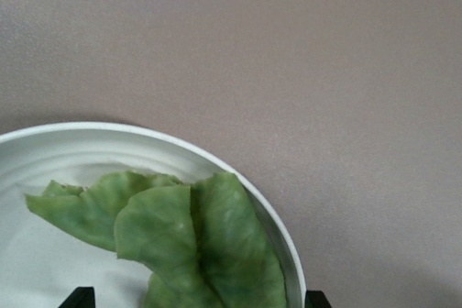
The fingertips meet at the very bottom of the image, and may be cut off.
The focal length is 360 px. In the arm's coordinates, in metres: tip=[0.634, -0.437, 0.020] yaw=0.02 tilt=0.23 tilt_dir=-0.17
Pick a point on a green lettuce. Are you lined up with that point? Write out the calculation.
Green lettuce: at (214, 302)
Where the gripper would land: (200, 306)
Offset right in the image ~ 0.004 m
Offset up in the image ~ 0.009 m
Image right, in the arm's axes = (cos(yaw), sin(yaw)) = (cos(0.02), sin(0.02)) = (1.000, 0.020)
Image up, in the arm's axes = (-sin(yaw), cos(yaw)) = (-0.020, 1.000)
Move = offset right * image right + offset up * image up = 0.004 * (1.000, 0.020) + 0.009 * (-0.020, 1.000) = (0.004, 0.009) m
Target = tip + move = (0.634, -0.437) + (0.004, 0.009) = (0.638, -0.428) m
Distance to move = sqrt(0.004**2 + 0.009**2) = 0.010 m
Lined up (within 0.02 m)? 0.010 < 0.02, so yes
